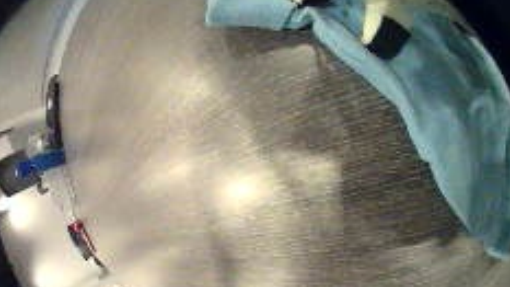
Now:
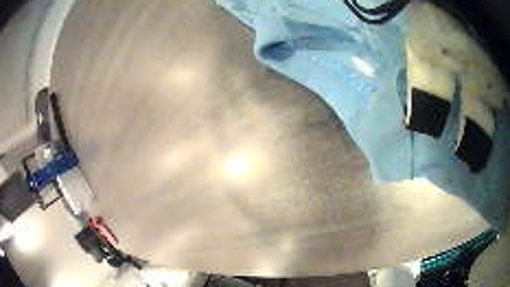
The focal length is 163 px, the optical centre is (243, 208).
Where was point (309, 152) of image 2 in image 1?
[324, 240]
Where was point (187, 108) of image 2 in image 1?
[134, 121]
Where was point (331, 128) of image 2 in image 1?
[386, 200]
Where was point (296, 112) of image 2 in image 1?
[311, 150]
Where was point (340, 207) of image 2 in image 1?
out of view
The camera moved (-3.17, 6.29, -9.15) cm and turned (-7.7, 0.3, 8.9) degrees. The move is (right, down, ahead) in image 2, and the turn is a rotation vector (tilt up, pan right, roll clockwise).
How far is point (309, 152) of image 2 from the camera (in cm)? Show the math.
Match in image 1: (324, 240)
Lens distortion: too large to triangulate
Depth by eye ≈ 17.2 cm
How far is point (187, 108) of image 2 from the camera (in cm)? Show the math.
Match in image 1: (134, 121)
Lens distortion: too large to triangulate
Depth by eye ≈ 20.0 cm
